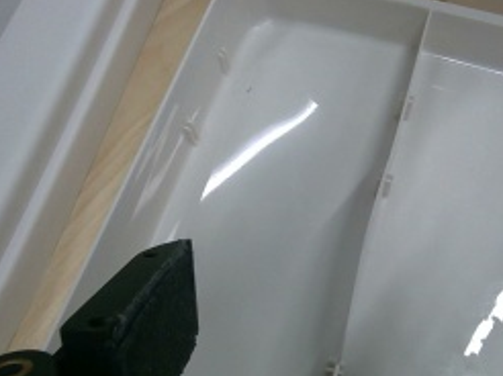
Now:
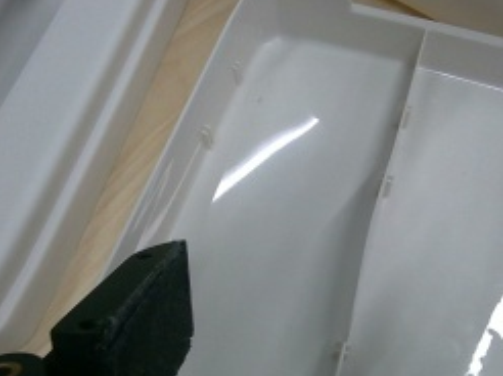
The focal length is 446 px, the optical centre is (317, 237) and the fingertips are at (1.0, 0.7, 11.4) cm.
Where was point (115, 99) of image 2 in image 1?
[89, 92]
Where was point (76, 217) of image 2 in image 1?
[50, 222]
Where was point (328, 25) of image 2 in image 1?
[323, 6]
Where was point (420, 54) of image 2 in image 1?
[423, 37]
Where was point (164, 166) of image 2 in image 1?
[142, 166]
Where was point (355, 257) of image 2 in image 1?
[353, 259]
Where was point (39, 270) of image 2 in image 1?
[10, 281]
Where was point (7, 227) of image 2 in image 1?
out of view
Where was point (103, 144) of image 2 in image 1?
[77, 141]
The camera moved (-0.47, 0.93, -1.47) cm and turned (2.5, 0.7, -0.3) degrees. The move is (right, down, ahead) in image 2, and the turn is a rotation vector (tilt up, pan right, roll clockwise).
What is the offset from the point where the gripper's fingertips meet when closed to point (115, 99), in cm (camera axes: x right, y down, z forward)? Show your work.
Same point in image 1: (89, 92)
Lens distortion: small
Without the rotation = (89, 92) rotated by (-2.5, -0.7, 0.3) degrees = (86, 111)
Shift in x = 86 - 115 = -29 px
Pixels from centre = 86 - 317 = -231 px
Depth = (focal length * move right - pixels from centre * move ahead) / shift = (446 * (-0.47) - (-231) * (-1.47)) / (-29) = (-209.62 - 339.57) / (-29) = -549.19 / (-29) = 18.9 cm
Right of the camera: about -8.7 cm
Down from the camera: about -6.0 cm
From the fingertips = (right, down, depth) - fingertips = (-8.7, -6.0, 18.9) - (1.0, 0.7, 11.4) = (-9.7, -6.7, 7.5) cm
Between the fingers? no
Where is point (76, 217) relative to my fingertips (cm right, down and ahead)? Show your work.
Same point in image 1: (50, 222)
Lens distortion: small
Without the rotation = (50, 222) rotated by (-2.5, -0.7, 0.3) degrees = (43, 240)
Shift in x = 43 - 76 = -33 px
Pixels from centre = 43 - 317 = -274 px
Depth = (focal length * move right - pixels from centre * move ahead) / shift = (446 * (-0.47) - (-274) * (-1.47)) / (-33) = (-209.62 - 402.78) / (-33) = -612.4 / (-33) = 18.6 cm
Right of the camera = (x - centre x) * depth / focal length = (76 - 317) * 18.6 / 446 = -10.1 cm
Down from the camera = (y - centre y) * depth / focal length = (217 - 237) * 18.6 / 446 = -0.8 cm
From the fingertips = (right, down, depth) - fingertips = (-10.1, -0.8, 18.6) - (1.0, 0.7, 11.4) = (-11.1, -1.5, 7.2) cm
Between the fingers? no
